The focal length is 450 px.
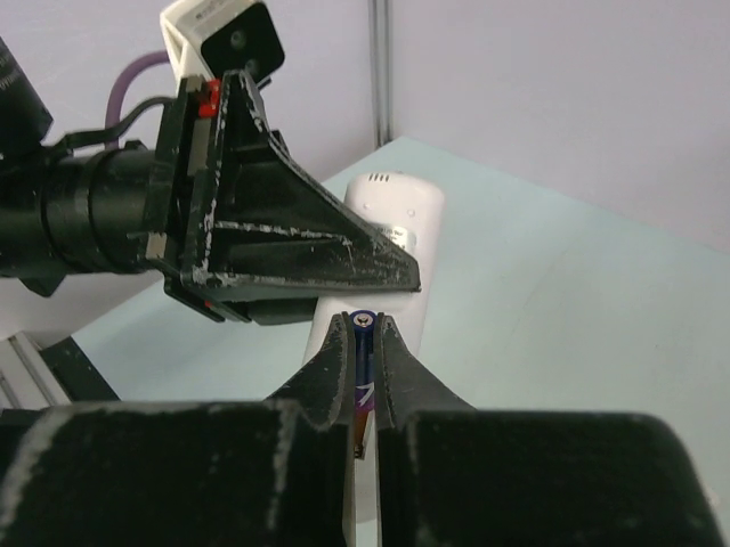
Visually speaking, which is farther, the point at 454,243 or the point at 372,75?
the point at 372,75

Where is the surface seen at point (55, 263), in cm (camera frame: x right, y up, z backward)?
(-14.4, 0.6, -20.1)

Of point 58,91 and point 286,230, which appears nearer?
point 286,230

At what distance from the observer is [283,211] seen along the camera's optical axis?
18.2cm

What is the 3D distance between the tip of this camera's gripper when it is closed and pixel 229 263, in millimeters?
62

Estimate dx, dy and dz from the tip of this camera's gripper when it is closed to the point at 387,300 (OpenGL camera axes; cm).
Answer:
(0.8, 0.7, -2.7)

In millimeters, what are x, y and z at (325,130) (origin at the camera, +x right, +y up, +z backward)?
(-83, 273, -831)

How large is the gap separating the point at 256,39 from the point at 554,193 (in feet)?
2.089

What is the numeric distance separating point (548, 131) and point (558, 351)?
1.183 ft

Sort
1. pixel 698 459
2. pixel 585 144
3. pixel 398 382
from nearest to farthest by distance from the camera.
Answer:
pixel 398 382
pixel 698 459
pixel 585 144

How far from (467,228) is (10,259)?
1.942 feet

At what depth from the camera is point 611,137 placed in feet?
2.080

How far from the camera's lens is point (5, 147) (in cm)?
18.5

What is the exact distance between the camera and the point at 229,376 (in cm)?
52.4

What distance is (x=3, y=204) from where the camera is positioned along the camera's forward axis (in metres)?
0.190

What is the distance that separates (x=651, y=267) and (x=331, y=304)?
599 mm

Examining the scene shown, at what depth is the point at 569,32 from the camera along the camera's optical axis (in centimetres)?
60.2

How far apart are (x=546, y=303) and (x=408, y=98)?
483mm

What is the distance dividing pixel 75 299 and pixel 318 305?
1.933ft

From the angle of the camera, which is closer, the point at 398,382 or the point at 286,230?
the point at 398,382

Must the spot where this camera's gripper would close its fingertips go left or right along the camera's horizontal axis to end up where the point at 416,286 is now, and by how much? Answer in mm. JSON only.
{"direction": "right", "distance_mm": 19}

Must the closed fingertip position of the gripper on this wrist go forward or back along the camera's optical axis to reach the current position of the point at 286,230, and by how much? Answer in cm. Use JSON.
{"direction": "forward", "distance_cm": 2.5}

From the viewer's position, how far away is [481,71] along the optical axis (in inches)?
28.10

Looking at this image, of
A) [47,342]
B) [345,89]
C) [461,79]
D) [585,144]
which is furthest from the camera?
[345,89]

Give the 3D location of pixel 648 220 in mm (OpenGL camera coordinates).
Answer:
(416, 84, -661)

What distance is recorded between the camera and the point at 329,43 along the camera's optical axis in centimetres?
75.1

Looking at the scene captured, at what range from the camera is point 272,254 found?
17.5 cm
